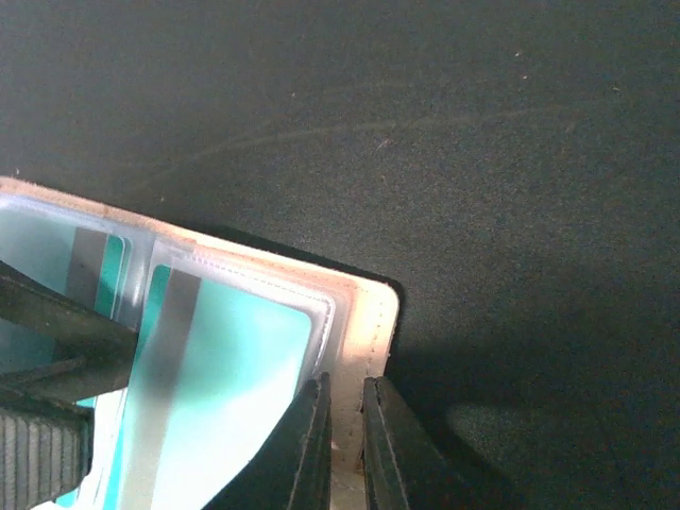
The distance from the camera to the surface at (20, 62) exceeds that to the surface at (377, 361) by 6.8 cm.
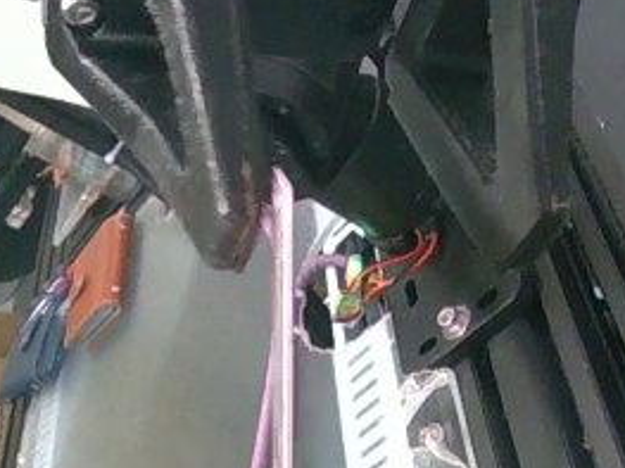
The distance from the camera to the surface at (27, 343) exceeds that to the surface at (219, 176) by 72.9 cm.
